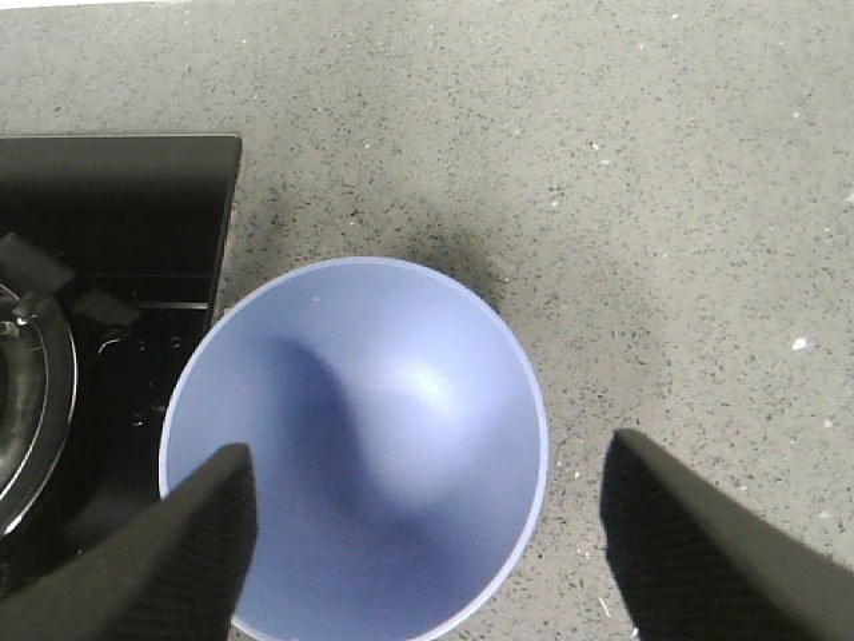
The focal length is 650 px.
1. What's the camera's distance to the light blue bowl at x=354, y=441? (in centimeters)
31.0 cm.
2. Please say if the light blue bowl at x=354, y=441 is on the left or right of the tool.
Left.
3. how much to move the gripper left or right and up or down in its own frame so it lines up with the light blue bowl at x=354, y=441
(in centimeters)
Left by 3.5 cm and down by 9.8 cm.
